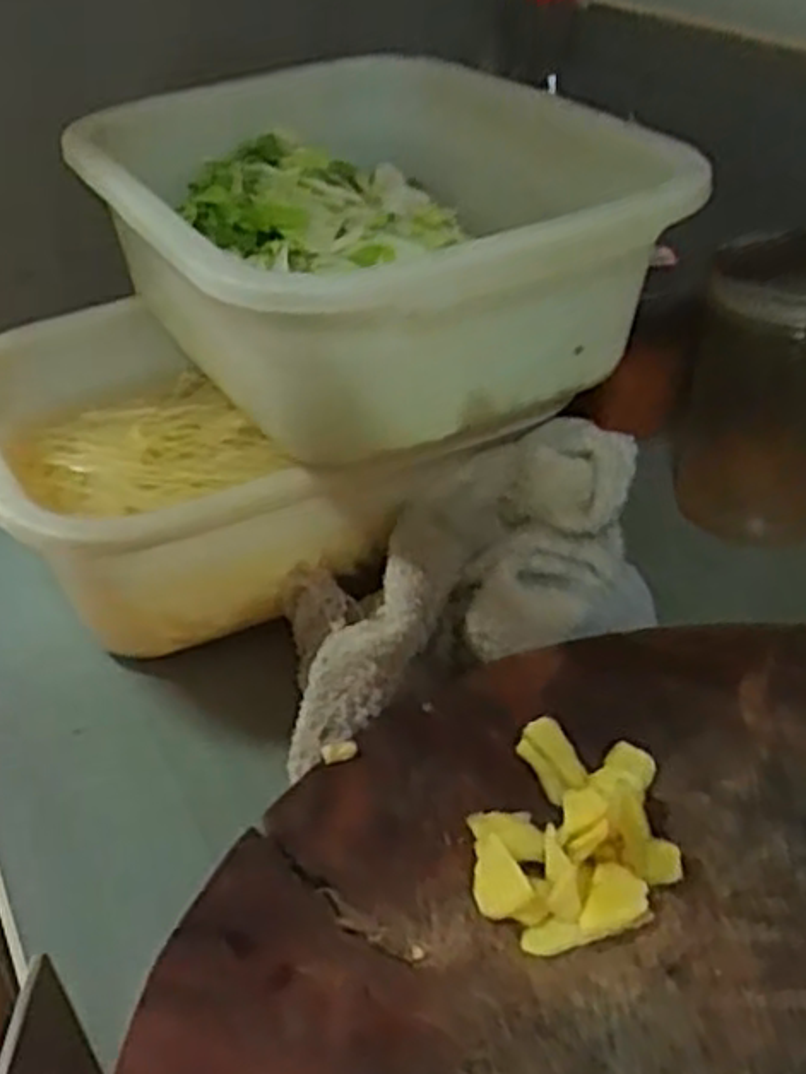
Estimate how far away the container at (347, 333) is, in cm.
53.4
